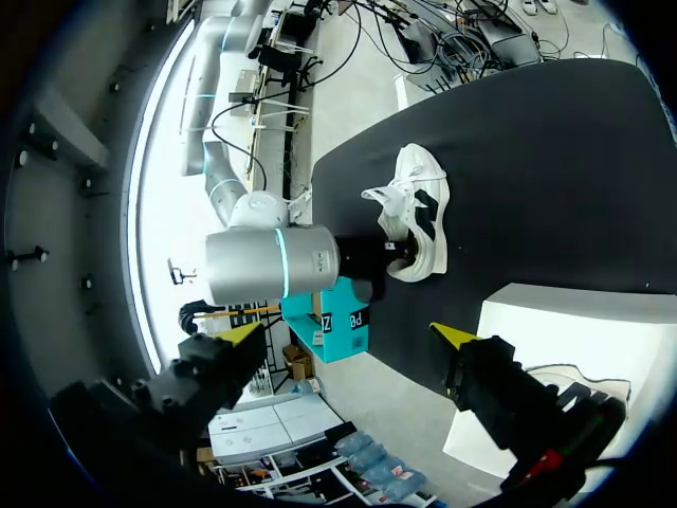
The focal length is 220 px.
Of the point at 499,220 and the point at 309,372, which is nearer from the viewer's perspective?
the point at 499,220

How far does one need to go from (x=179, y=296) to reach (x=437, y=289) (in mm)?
3360

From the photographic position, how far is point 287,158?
3.469m

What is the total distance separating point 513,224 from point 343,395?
113.82 inches

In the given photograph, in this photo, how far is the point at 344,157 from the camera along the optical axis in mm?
725

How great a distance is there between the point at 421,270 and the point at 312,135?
286.3 cm

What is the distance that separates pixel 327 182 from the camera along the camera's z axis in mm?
832

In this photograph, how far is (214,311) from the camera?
91.62 inches

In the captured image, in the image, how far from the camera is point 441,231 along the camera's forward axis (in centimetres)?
41.9

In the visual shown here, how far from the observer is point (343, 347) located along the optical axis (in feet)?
1.996

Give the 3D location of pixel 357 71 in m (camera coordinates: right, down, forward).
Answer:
(0.111, -1.875, 1.845)

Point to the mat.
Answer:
[540, 175]

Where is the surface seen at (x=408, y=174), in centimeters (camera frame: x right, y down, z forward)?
(12.1, -14.0, 40.5)

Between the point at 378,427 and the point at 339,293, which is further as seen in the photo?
the point at 378,427

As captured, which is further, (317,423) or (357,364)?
(317,423)

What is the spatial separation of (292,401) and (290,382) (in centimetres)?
44.9

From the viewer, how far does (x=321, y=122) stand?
8.305ft

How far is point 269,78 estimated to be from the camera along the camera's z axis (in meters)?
2.441
